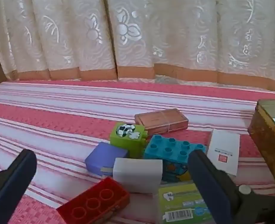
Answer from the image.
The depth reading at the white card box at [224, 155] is 19.2 centimeters.
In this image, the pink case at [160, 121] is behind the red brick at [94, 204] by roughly 11.9 centimeters.
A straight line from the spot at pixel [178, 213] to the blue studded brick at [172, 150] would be 6.6 centimeters long.
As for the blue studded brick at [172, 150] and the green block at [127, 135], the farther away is the green block.
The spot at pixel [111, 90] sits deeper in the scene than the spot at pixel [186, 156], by 21.8 centimeters.
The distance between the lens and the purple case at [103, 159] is 19.9 centimeters.
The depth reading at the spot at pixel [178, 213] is 13.6 centimeters.
